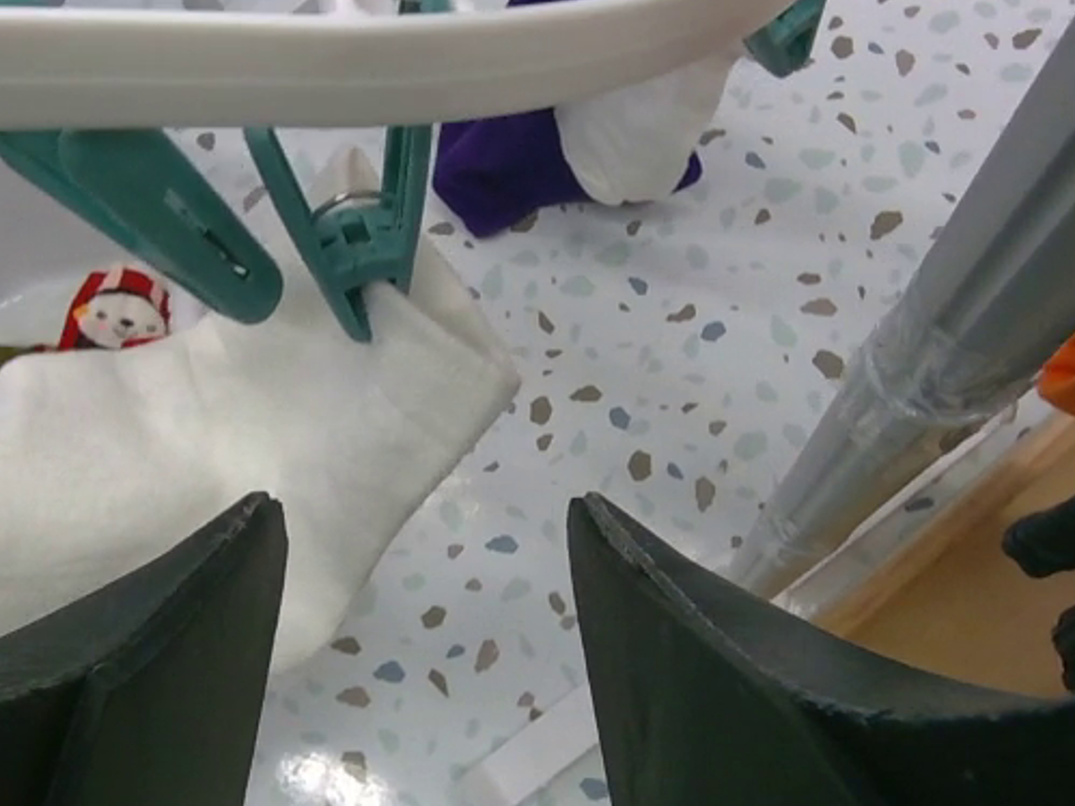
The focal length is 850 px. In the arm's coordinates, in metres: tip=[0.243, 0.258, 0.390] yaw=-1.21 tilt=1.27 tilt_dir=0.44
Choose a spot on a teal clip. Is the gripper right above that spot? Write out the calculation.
Teal clip: pixel (354, 242)
Where the gripper would land: (582, 680)
Error right in the picture ≈ -0.011 m
Error up in the picture ≈ 0.050 m
Picture right, in the arm's axes = (cos(yaw), sin(yaw)) = (cos(-1.21), sin(-1.21)) = (0.353, -0.936)
Picture up, in the arm's axes = (-sin(yaw), cos(yaw)) = (0.936, 0.353)
Move = error right × picture right + error up × picture up = -0.011 × (0.353, -0.936) + 0.050 × (0.936, 0.353) = (0.043, 0.028) m
Target = tip + move = (0.243, 0.258) + (0.043, 0.028) = (0.286, 0.286) m
Length of the move = √(0.043² + 0.028²) = 0.051 m
Lined up (within 0.02 m)? 0.051 ≥ 0.02, so no
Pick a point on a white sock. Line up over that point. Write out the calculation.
White sock: pixel (100, 457)
Where the gripper would land: (582, 680)
Error right in the picture ≈ -0.088 m
Error up in the picture ≈ 0.027 m
Picture right, in the arm's axes = (cos(yaw), sin(yaw)) = (cos(-1.21), sin(-1.21)) = (0.353, -0.936)
Picture up, in the arm's axes = (-sin(yaw), cos(yaw)) = (0.936, 0.353)
Move = error right × picture right + error up × picture up = -0.088 × (0.353, -0.936) + 0.027 × (0.936, 0.353) = (-0.006, 0.092) m
Target = tip + move = (0.243, 0.258) + (-0.006, 0.092) = (0.237, 0.350) m
Length of the move = √((-0.006)² + 0.092²) = 0.092 m
Lined up before moving (within 0.02 m)? 0.092 ≥ 0.02, so no
